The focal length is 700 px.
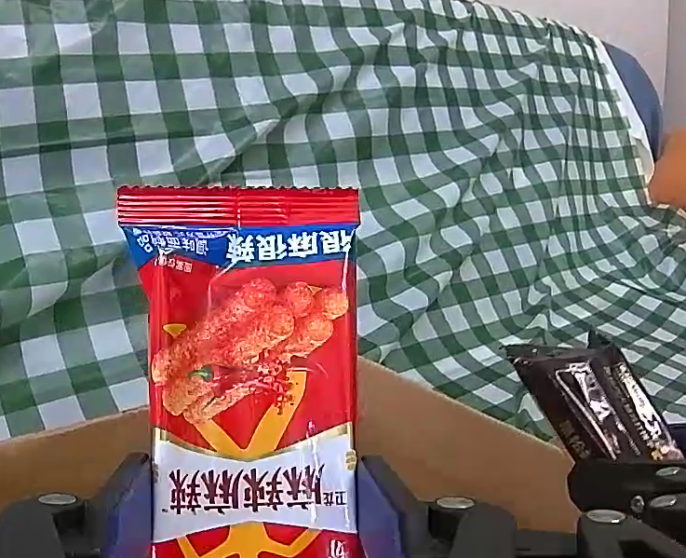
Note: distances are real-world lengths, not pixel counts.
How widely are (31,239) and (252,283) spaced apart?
42.3 centimetres

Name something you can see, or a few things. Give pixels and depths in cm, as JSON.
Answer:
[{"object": "red snack packet", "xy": [251, 351], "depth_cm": 15.8}, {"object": "black packet", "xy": [595, 407], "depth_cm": 23.0}, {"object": "open cardboard box", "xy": [15, 463], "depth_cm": 30.1}]

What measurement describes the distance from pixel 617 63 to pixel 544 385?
1.301 metres

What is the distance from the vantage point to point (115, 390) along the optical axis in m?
0.548

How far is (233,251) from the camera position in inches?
6.54

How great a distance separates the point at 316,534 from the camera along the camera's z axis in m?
0.143

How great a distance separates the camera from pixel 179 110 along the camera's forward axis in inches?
24.65

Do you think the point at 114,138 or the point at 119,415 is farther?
the point at 114,138

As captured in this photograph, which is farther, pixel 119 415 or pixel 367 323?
pixel 367 323

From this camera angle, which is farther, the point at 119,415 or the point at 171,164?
the point at 171,164

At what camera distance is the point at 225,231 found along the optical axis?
0.167 metres

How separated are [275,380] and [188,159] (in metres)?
0.504

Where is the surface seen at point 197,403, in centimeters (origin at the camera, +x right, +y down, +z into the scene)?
(-3.2, 2.8, 15.1)

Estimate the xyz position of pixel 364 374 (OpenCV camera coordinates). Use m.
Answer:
(0.014, 0.059, 0.434)

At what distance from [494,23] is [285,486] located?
1.009 m

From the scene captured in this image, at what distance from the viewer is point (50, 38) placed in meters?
0.539

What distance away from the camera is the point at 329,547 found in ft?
0.467

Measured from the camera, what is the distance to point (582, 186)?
112.4 centimetres
